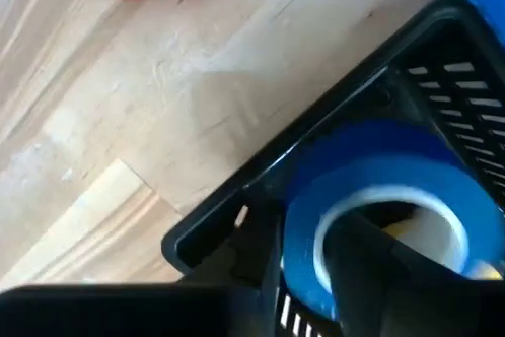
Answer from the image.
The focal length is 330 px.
Q1. Determine the lateral and vertical displacement of the end effector required to align it with the blue tape roll at pixel [387, 195] in the end effector's frame. In centimetres, please. Roughly is fine. Tell me briefly.
A1. You'd go 2 cm to the right and 2 cm up.

